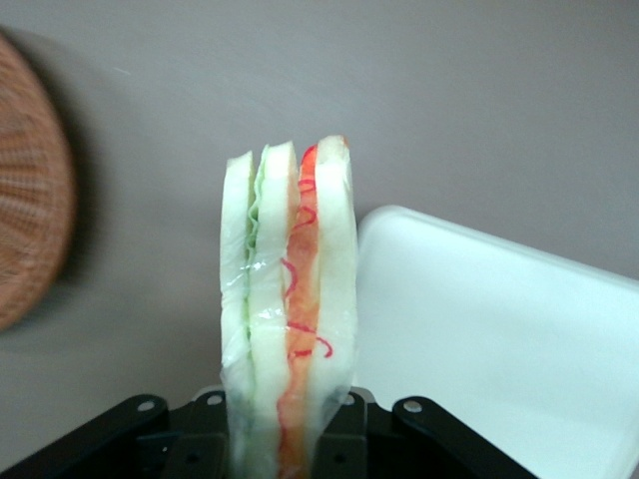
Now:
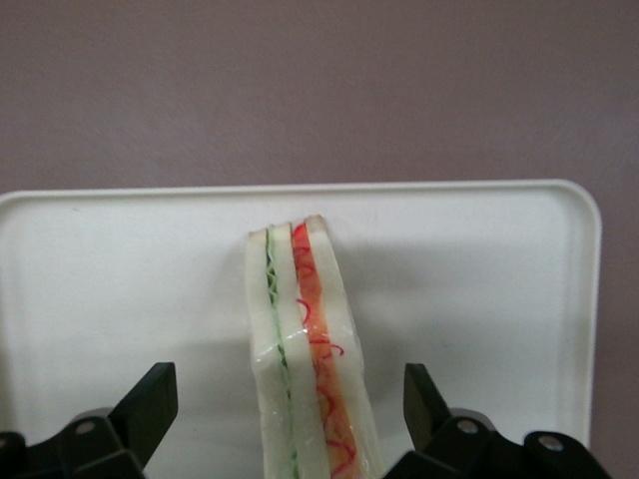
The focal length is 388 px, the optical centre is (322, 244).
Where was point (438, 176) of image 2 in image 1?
[623, 275]
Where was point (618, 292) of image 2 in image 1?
out of view
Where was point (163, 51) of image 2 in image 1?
[505, 152]
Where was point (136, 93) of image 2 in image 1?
[480, 170]
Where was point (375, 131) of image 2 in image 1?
[600, 237]
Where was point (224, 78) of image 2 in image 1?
[531, 178]
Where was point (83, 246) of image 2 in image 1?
[413, 247]
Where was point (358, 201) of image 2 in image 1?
[572, 274]
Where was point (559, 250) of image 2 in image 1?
out of view
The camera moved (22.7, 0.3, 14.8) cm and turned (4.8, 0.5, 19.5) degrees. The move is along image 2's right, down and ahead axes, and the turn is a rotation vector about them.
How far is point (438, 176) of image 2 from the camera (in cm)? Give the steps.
In image 1: (623, 275)
Lens distortion: small
With the camera's turn undone = (623, 275) rotated by (-4.8, -0.5, -19.5) degrees = (616, 206)
Shift in x = 616 - 438 = 178 px
Pixels from centre = 616 - 322 = 294 px
Depth = (focal length · move right - pixels from centre · move ahead) / shift = (388 · 22.7 - 294 · 14.8) / 178 = (8807.6 - 4351.2) / 178 = 4456.4 / 178 = 25.0 cm
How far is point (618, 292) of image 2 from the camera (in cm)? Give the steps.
In image 1: out of view, so can't triangulate
Depth ≈ 26.6 cm
